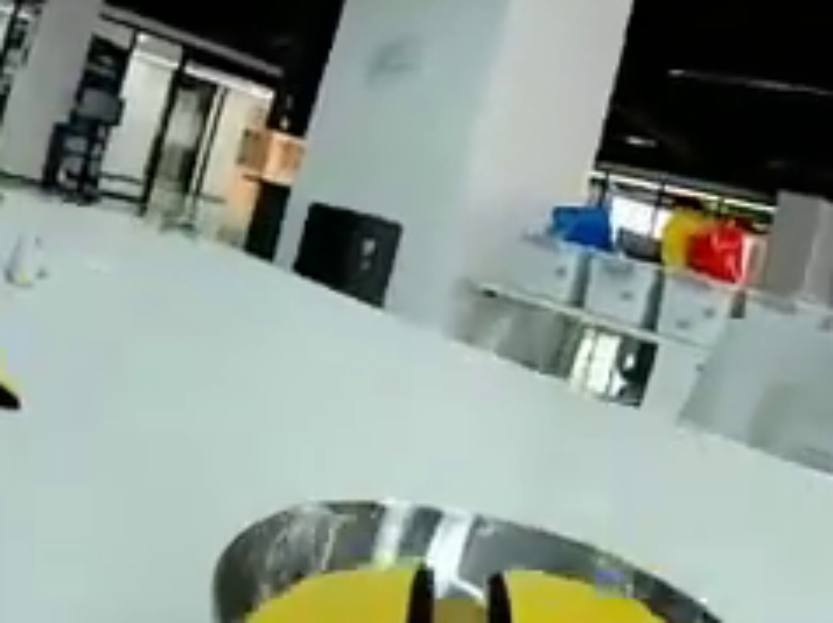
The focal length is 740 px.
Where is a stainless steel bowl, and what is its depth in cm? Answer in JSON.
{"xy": [306, 540], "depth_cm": 27.8}
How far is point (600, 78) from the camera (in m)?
3.586
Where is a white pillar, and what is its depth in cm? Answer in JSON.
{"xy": [484, 15], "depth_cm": 302.2}
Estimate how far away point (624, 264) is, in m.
2.563
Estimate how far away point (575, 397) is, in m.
1.157
